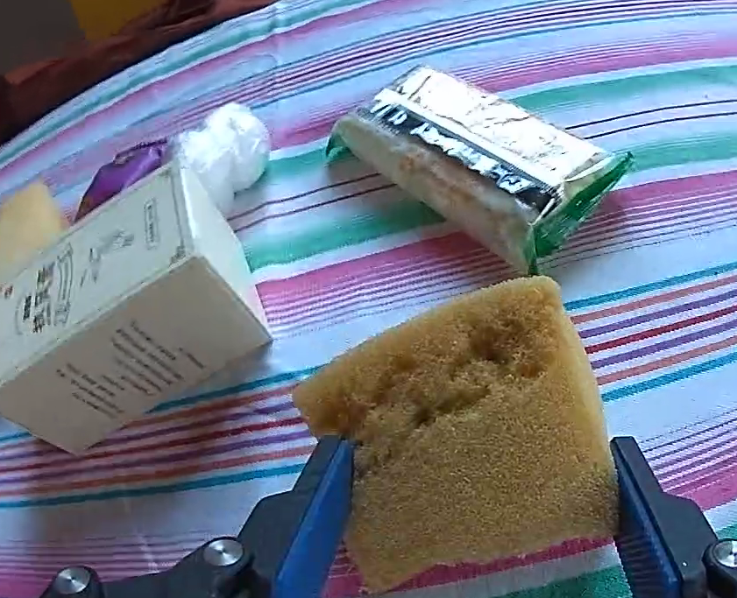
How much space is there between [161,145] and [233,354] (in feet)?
0.36

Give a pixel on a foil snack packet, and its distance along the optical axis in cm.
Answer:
(487, 158), 16.9 cm

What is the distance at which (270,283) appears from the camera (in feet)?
0.63

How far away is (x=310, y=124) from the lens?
0.23m

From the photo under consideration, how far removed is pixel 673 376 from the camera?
0.13 meters

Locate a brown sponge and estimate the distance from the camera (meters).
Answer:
(478, 412), 0.107 meters

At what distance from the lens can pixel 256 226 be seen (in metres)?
0.21

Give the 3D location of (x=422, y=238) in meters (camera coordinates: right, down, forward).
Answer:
(0.019, -0.021, 0.185)

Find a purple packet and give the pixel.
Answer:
[124,176]

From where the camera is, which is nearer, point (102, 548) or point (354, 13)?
point (102, 548)

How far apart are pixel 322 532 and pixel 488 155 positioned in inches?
5.04

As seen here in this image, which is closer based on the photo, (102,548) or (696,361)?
(696,361)

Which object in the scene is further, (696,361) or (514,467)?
(696,361)

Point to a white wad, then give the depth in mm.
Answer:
(229, 150), 197 mm

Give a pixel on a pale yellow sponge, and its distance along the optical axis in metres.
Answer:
(18, 237), 0.207 metres

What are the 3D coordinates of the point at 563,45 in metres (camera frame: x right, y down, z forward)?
(0.086, -0.119, 0.219)

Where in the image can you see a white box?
(119,307)

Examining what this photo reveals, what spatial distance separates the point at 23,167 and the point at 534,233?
1.134ft

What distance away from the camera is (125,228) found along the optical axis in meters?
0.16

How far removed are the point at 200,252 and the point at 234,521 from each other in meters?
0.08

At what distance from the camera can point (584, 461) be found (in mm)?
96

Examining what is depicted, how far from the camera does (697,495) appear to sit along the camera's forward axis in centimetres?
11.4

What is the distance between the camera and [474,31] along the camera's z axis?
0.24m
